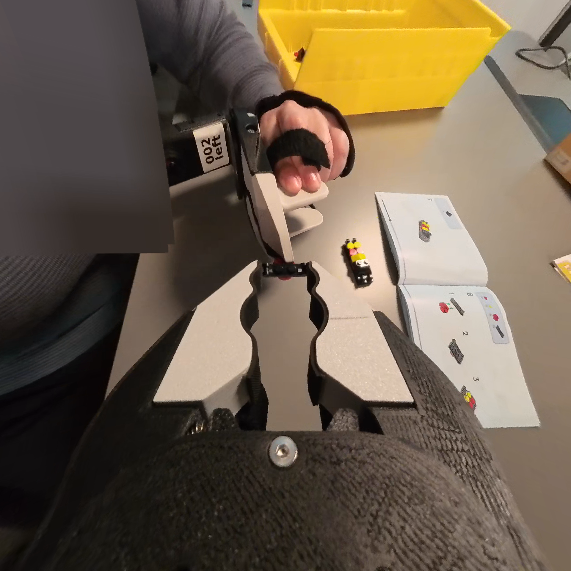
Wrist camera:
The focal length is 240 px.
<question>is the grey table at column 401, row 154 further away than 20 cm from cam</question>
<answer>Yes</answer>
<question>I want to know how far the open instruction booklet at column 448, row 309 is from the camera. (Unit: cm) No need to be exact.</question>
<answer>24 cm</answer>
<question>For the spot at pixel column 556, row 149 and the small black plate at column 285, row 271, which is farther from the camera?</question>
<answer>The spot at pixel column 556, row 149</answer>
<question>What's the range from the camera to the partly built model at column 358, row 262? (Unit: cm) No need to be exact.</question>
<answer>25 cm</answer>
<question>Estimate depth: the yellow bin at column 371, row 62. (Unit: cm) No need to be exact.</question>
<answer>31 cm</answer>
<question>how far between the small black plate at column 285, row 271 and the open instruction booklet at column 448, row 309
(Unit: cm) No need to be exact.</question>
<answer>19 cm</answer>
<question>What is the Euclidean distance between the yellow bin at column 371, row 62 and the partly built model at column 358, row 262? (Unit: cm) No need to be exact.</question>
<answer>27 cm</answer>
